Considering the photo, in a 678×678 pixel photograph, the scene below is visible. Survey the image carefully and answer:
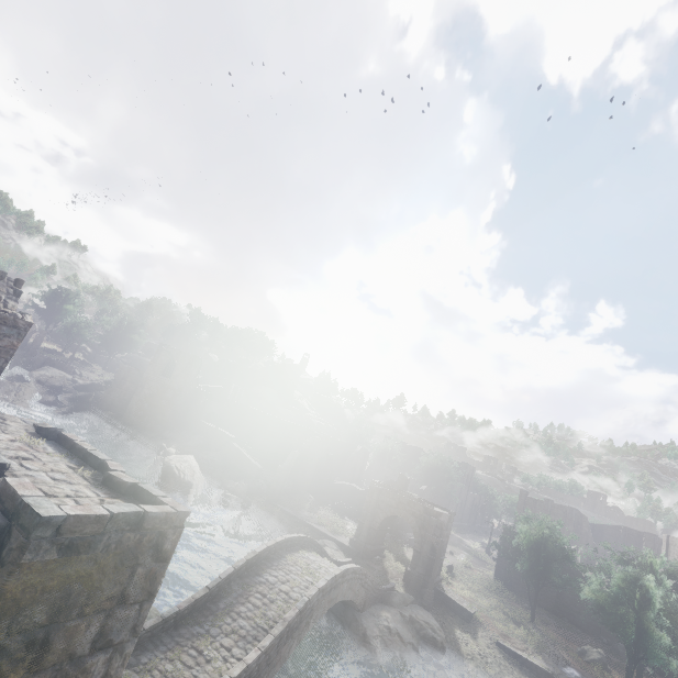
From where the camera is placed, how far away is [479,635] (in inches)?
981

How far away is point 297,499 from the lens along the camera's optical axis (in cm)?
3918

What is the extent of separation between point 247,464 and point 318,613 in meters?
27.2

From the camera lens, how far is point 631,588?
24.7 metres

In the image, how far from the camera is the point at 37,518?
14.9 feet

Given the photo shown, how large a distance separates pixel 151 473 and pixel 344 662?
2572 centimetres

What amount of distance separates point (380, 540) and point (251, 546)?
39.1 ft

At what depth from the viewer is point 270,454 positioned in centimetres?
5176

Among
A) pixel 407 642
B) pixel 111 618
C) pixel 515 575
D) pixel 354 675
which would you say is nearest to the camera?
pixel 111 618

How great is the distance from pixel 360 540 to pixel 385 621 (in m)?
10.4

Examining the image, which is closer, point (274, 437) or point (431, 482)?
point (274, 437)

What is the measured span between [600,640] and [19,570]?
161ft

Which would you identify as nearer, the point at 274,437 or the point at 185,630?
the point at 185,630

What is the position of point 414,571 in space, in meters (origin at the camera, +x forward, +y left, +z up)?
(28.40, -6.22, -19.23)

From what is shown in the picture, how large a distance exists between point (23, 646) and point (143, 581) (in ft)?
5.28

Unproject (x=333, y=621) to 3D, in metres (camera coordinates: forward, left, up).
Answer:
(20.62, 0.32, -16.92)

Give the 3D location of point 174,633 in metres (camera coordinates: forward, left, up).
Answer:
(13.78, 6.54, -11.77)

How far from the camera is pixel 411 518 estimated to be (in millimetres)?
30496

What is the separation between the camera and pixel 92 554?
5.20m

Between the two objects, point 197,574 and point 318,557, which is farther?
point 197,574

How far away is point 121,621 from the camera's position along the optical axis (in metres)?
5.69

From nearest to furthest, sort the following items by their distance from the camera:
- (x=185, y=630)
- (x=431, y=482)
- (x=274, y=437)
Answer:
(x=185, y=630), (x=274, y=437), (x=431, y=482)

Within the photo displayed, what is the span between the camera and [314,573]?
18.1 m
